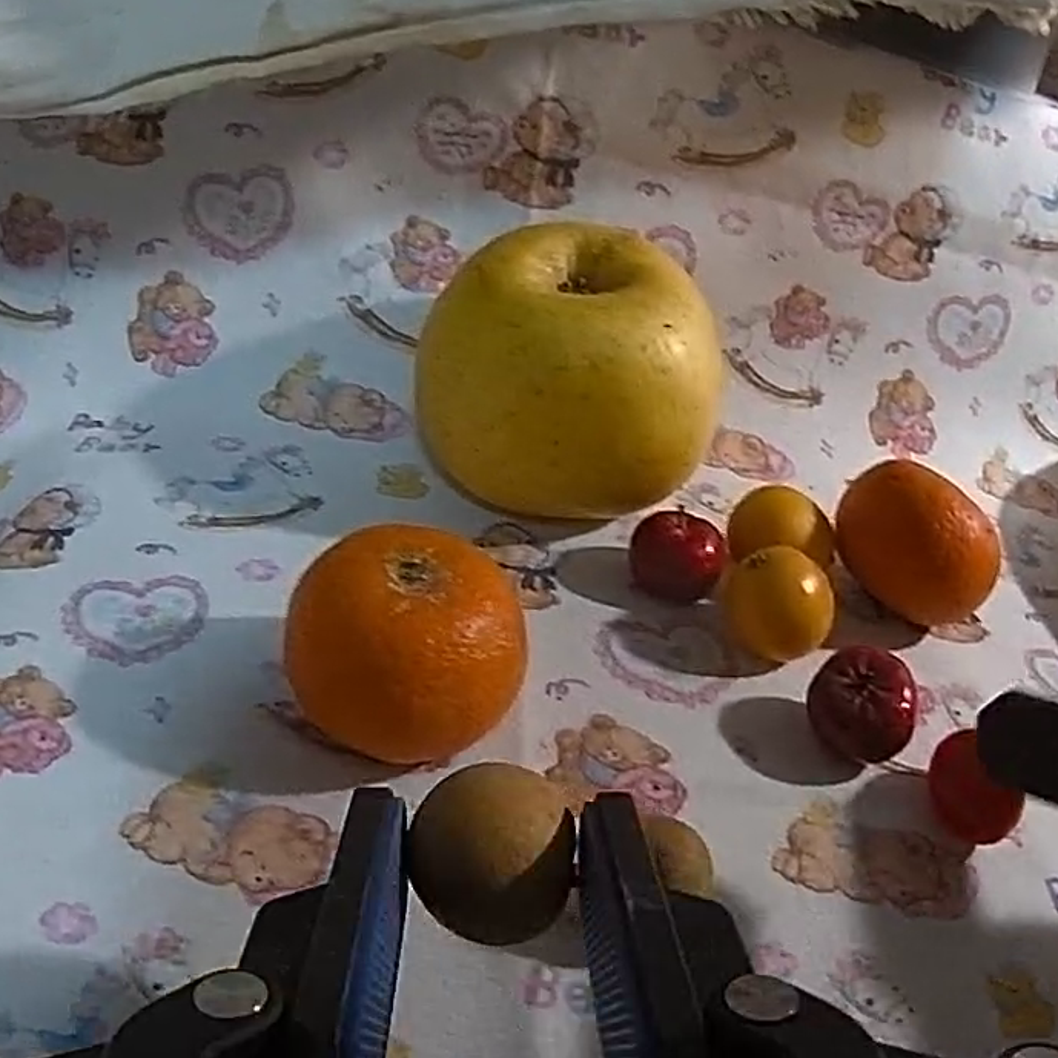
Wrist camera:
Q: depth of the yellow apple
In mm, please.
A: The yellow apple lies at roughly 223 mm from the camera.
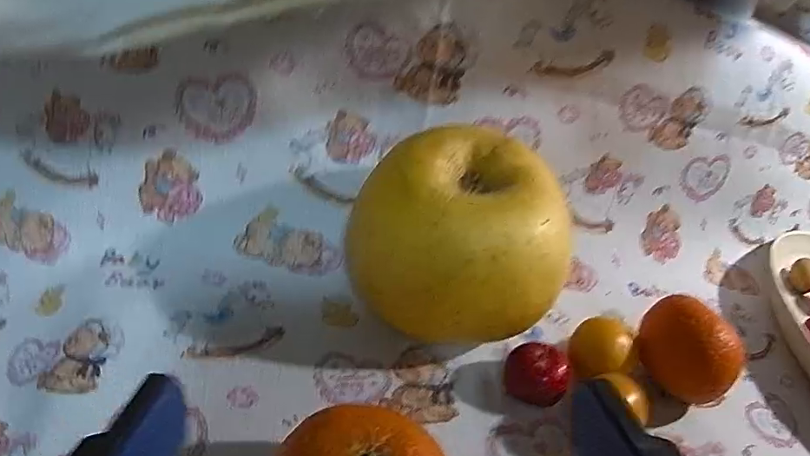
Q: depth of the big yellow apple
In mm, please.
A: The big yellow apple lies at roughly 168 mm from the camera.
